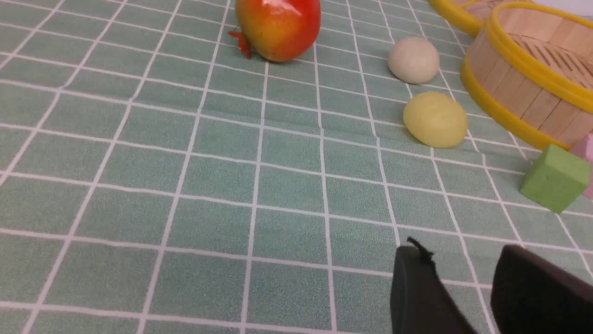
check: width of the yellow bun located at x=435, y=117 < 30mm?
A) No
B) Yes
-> A
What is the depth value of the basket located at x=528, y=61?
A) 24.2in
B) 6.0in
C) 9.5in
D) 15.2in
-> D
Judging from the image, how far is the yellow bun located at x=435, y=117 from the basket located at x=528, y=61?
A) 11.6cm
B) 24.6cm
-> A
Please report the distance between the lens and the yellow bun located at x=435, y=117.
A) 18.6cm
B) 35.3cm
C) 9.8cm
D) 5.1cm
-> B
